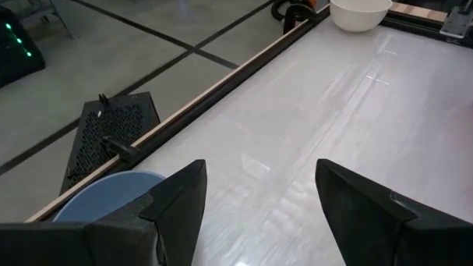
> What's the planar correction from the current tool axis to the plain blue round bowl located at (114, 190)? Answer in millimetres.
left 166 millimetres, then down 127 millimetres
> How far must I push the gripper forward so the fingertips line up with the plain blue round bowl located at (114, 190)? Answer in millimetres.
174 millimetres
